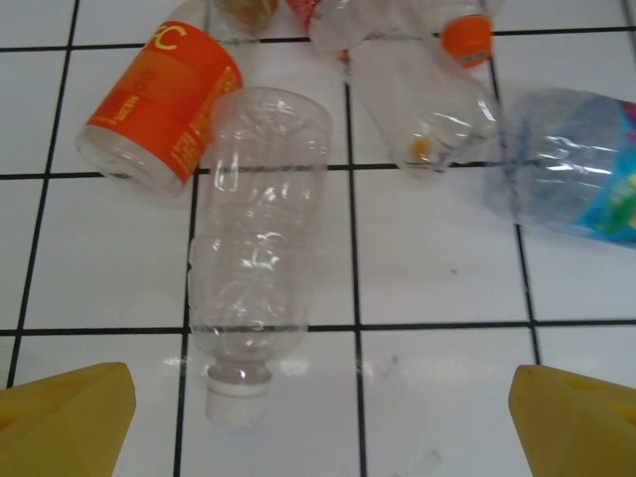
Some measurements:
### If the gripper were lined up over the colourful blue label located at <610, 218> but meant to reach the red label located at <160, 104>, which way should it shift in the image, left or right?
Left

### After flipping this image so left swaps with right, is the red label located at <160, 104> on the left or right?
Right

